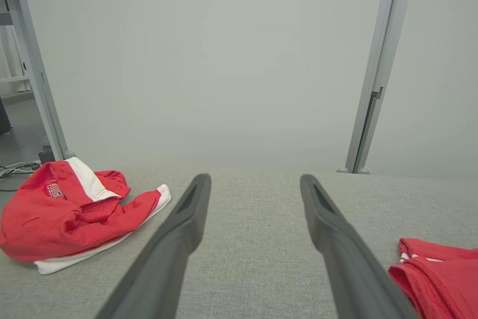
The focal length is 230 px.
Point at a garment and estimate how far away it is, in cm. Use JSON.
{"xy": [66, 221], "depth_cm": 24.4}
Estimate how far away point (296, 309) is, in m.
0.215
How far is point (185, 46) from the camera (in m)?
0.651
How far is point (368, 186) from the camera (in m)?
0.417
